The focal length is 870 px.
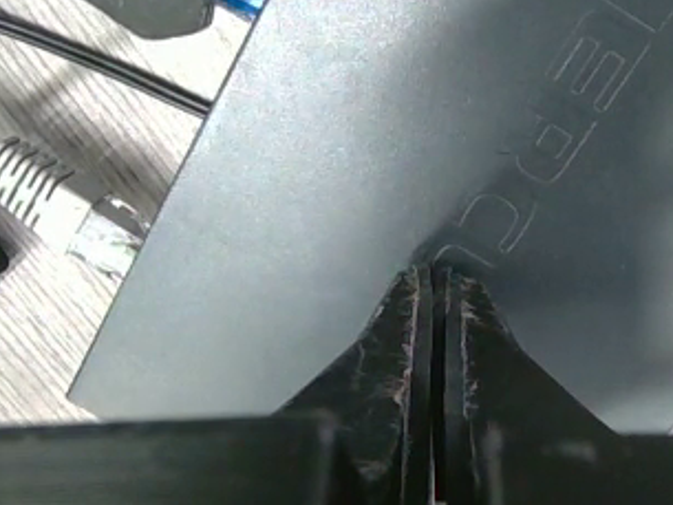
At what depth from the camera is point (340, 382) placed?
9.5cm

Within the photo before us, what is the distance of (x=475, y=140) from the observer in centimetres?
13.9

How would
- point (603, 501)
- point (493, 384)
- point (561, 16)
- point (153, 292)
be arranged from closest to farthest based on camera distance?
1. point (603, 501)
2. point (493, 384)
3. point (561, 16)
4. point (153, 292)

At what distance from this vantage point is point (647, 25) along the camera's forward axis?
12.6 cm

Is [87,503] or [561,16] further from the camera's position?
[561,16]

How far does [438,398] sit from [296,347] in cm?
6.7

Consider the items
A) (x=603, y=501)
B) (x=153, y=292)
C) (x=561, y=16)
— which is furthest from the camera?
(x=153, y=292)

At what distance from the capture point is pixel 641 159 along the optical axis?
0.13m

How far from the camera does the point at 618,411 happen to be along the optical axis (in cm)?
15.1

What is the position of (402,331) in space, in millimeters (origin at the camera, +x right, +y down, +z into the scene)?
(9, 10, 111)

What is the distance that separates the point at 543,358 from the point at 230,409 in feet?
0.20

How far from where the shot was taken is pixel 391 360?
10.1 cm

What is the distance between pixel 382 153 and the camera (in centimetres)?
14.3

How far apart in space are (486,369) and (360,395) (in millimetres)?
16

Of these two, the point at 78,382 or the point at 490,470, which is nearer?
the point at 490,470

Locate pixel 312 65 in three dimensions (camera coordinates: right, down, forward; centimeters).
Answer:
(-0.4, -3.0, 14.0)

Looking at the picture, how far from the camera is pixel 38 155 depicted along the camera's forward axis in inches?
6.81

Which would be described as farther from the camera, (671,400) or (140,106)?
(140,106)

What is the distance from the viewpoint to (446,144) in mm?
140

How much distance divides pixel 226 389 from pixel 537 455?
136 millimetres

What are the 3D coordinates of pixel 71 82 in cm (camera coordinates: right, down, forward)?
(-5.2, -3.4, 18.0)

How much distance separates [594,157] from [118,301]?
89 millimetres
